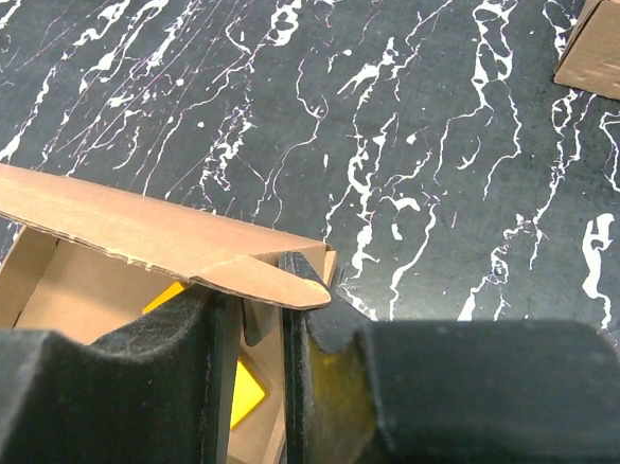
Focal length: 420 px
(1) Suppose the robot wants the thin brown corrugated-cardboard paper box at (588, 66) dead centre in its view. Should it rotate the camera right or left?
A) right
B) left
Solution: A
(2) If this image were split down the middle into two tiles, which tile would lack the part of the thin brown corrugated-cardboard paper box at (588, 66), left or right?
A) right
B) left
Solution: B
